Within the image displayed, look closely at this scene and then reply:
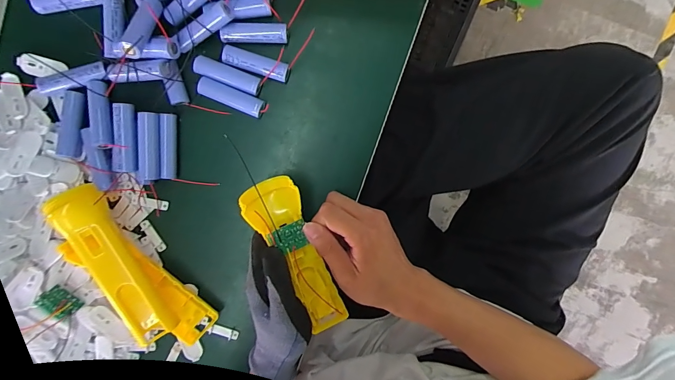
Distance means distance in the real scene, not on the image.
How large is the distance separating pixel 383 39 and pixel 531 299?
0.403 meters

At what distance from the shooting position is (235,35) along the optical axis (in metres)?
0.354

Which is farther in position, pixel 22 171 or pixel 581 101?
pixel 581 101

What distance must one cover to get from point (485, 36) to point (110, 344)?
1.185m

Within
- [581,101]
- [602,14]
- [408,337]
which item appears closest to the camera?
[581,101]

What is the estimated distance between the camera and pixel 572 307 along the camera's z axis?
1.157 metres

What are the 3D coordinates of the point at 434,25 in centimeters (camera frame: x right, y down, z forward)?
(26.2, -44.6, 96.1)

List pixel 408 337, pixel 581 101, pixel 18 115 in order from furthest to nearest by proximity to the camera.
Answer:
pixel 408 337 → pixel 581 101 → pixel 18 115

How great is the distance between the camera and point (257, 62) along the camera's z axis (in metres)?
0.360

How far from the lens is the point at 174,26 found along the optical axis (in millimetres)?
344

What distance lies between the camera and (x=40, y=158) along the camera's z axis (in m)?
0.339

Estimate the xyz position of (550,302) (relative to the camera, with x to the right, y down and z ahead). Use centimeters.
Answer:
(29.8, 15.7, 49.7)

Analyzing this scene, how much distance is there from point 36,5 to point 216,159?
0.202 metres

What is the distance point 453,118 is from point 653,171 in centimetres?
113.5

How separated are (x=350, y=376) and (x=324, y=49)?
388mm

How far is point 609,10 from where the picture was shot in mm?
1088

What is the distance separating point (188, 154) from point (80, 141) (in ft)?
0.314

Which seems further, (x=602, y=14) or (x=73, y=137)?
(x=602, y=14)

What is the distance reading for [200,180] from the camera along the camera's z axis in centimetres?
37.6

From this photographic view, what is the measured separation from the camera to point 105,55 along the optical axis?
338 millimetres

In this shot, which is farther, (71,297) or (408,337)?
(408,337)

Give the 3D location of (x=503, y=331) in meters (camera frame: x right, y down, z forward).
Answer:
(0.169, 0.145, 0.362)

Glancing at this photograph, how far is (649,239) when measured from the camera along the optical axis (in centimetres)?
115.0
